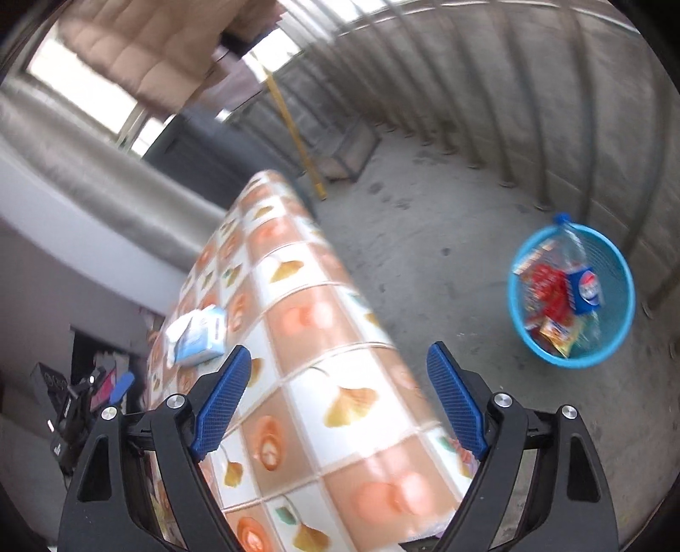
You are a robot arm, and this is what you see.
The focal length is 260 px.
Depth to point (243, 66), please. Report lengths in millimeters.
859 mm

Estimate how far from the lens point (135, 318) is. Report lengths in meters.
1.681 m

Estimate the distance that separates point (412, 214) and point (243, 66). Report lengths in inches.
41.3 in

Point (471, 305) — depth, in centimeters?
61.6 cm

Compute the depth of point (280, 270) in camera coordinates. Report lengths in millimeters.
332 mm

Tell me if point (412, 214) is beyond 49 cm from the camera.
Yes

